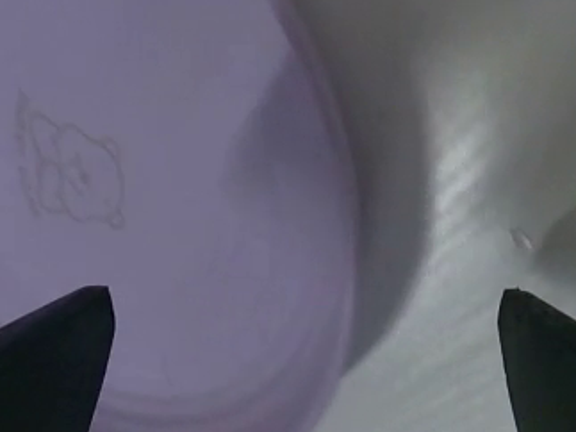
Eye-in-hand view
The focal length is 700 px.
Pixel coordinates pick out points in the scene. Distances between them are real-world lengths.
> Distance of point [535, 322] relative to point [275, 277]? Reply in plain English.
The vector from point [275, 277] to point [535, 322] has a length of 83 mm.
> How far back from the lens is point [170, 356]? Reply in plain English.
Seen from the camera, point [170, 356] lies at a depth of 221 mm.
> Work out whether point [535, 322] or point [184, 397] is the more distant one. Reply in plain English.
Comparing how far point [535, 322] and point [184, 397] are from the camera, the farther is point [184, 397].
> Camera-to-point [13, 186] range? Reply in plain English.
Point [13, 186] appears at a camera distance of 226 mm.
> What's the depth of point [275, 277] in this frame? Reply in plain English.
Looking through the camera, point [275, 277] is about 189 mm away.
